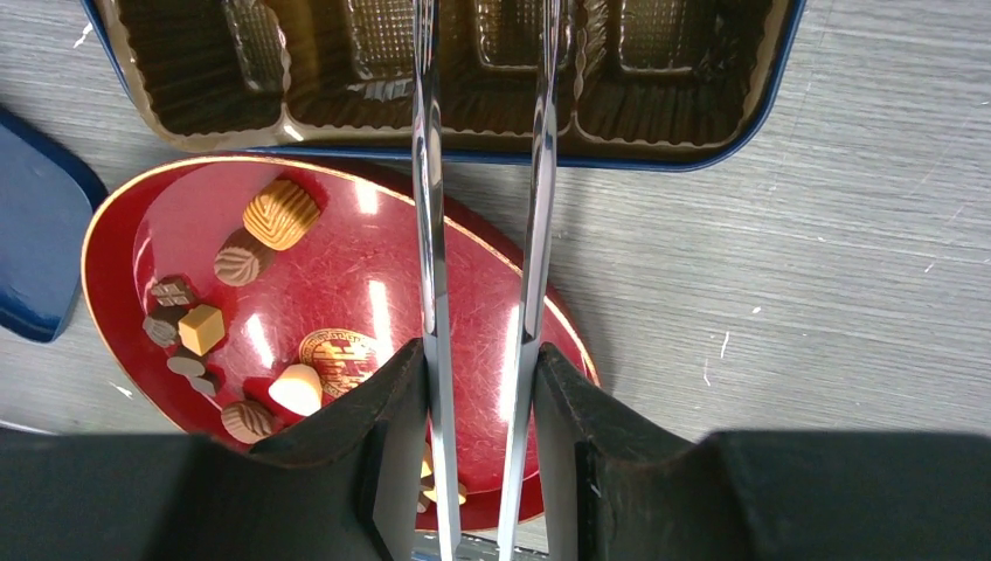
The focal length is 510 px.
Prompt: Which is closest to the pincers, the plate at <386, 269> or the box at <701, 158>?
Response: closer: the box

